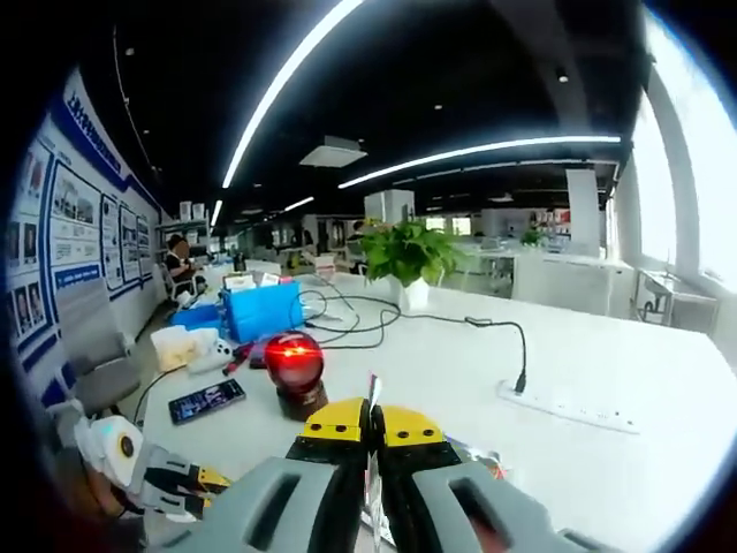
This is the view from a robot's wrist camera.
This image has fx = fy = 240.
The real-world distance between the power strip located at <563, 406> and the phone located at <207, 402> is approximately 2.0 ft.
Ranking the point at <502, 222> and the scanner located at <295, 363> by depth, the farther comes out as the point at <502, 222>.
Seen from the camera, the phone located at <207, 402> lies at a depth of 1.0 ft.
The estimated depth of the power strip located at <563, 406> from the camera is 0.9 ft.
